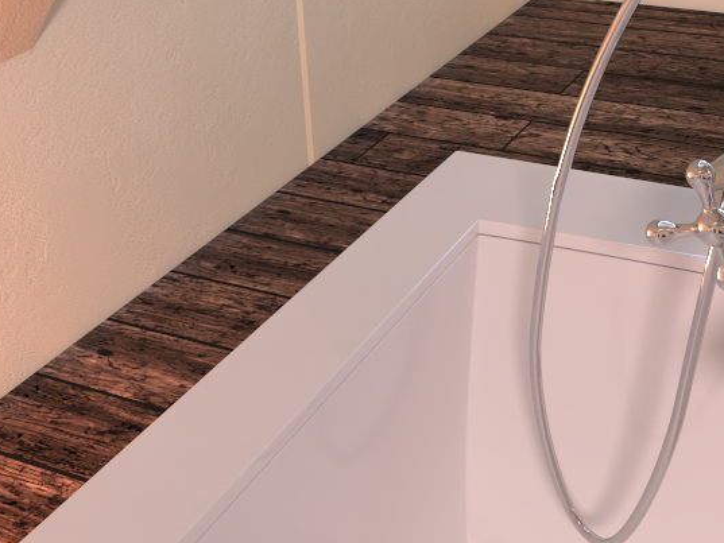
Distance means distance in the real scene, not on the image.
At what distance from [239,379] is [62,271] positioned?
4.33 feet

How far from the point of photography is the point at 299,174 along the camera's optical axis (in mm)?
2852

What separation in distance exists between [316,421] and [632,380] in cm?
36

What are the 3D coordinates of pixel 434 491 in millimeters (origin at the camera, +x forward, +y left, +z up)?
(1154, -71, -214)

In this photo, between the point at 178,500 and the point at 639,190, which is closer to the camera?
the point at 178,500

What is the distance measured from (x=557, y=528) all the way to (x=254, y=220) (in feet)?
5.13

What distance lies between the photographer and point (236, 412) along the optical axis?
0.86 meters

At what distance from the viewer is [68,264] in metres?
2.15

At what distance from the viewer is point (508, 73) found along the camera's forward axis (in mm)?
3419

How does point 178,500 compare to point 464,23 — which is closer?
point 178,500

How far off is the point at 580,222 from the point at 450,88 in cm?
227

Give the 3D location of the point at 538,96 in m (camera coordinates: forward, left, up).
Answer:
(3.25, -0.48, 0.47)

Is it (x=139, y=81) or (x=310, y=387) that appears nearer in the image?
(x=310, y=387)

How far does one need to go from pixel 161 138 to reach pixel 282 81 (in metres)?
0.46

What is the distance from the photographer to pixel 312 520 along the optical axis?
3.02 ft

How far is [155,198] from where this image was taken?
7.71 ft

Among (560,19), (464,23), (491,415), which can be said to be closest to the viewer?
(491,415)

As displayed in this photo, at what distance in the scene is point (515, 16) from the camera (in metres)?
3.88

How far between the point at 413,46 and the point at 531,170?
2127 mm

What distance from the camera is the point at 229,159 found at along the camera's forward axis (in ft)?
8.41

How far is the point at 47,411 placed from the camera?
6.66ft

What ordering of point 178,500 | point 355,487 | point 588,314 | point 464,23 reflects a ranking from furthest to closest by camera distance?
point 464,23
point 588,314
point 355,487
point 178,500

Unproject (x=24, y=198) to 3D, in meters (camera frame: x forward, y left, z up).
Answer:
(2.01, 0.56, 0.12)
